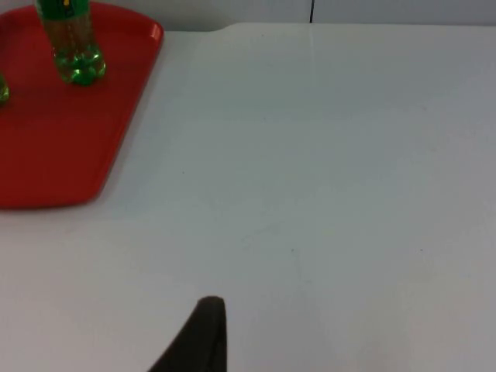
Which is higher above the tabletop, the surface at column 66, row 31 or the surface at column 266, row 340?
Of the surface at column 66, row 31 and the surface at column 266, row 340, the surface at column 66, row 31 is higher.

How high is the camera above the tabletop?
The lens's height over the tabletop is 38 centimetres.

